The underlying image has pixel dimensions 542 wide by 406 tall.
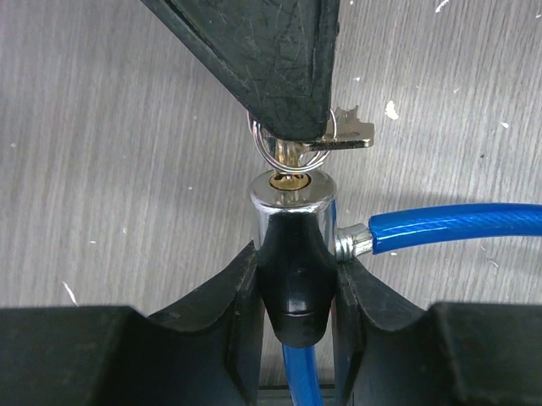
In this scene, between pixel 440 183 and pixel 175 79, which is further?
pixel 175 79

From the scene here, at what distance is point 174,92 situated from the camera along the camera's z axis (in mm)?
237

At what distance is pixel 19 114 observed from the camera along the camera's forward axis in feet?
0.87

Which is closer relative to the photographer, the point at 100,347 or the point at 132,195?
the point at 100,347

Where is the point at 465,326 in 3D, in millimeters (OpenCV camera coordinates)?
(18, 11, 32)

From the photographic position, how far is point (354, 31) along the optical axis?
0.21m

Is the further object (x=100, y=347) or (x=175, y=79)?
(x=175, y=79)

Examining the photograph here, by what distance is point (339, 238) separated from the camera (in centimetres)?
11.0

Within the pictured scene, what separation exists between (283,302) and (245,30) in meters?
0.07

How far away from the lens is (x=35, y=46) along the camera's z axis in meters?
0.26

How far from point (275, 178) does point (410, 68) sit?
0.14m

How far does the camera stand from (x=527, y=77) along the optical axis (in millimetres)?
189

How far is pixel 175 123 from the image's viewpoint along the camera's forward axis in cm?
23.8

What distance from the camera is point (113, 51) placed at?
24.6 cm

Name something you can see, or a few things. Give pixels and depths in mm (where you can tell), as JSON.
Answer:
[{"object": "blue cable", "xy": [503, 227]}, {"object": "chrome cylinder", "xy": [293, 204], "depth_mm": 94}, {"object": "spare key", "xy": [350, 136], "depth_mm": 91}]

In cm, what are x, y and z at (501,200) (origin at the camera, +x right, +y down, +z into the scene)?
(13.0, -0.1, 19.4)

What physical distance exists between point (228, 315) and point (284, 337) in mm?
46

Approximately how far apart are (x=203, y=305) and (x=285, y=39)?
0.196 feet
